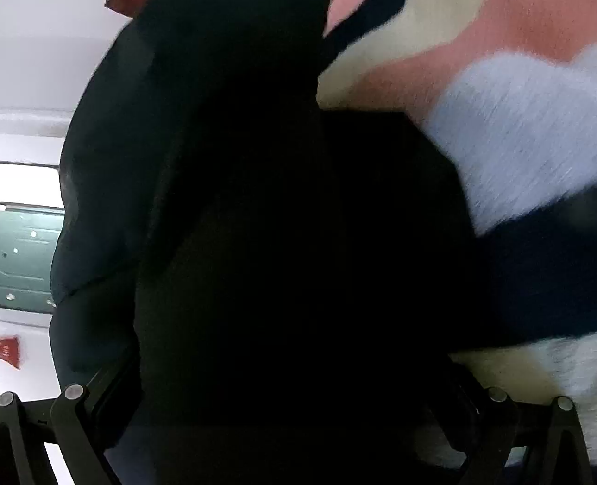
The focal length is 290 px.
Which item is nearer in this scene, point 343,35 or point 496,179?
point 496,179

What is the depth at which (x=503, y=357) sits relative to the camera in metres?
0.067

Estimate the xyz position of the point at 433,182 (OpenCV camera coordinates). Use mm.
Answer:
(48, -21, 91)

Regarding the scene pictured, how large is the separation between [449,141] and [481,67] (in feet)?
0.096

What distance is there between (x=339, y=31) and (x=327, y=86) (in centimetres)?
4.8

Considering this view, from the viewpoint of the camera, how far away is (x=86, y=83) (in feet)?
3.250

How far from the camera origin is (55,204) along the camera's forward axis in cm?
160.1

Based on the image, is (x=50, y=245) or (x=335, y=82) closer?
(x=335, y=82)

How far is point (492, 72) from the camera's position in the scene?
61mm

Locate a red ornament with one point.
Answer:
(2, 348)

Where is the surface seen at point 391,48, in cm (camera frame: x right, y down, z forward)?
(4.6, -9.3, 10.9)

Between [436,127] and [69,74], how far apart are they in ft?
5.649

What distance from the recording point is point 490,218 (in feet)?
0.237

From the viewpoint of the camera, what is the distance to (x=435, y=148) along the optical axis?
9.0cm

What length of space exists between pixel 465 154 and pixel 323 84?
112 mm

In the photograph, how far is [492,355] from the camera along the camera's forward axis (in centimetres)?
7.0

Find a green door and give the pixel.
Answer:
(11, 253)

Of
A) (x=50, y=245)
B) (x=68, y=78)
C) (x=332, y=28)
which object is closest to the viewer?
(x=332, y=28)

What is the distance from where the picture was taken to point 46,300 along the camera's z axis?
1345 millimetres
